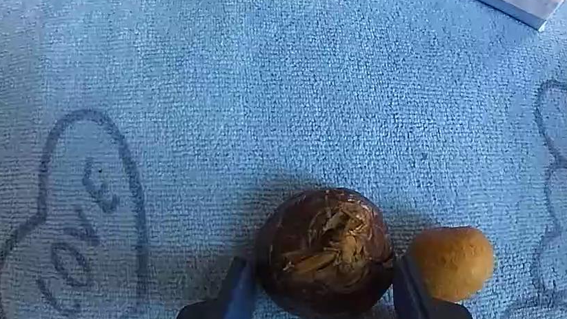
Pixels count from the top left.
width of the dark fruit @ 321,250, in centimetres? Answer in a sentence.
=> Edge to edge, the dark fruit @ 321,250 spans 3.8cm.
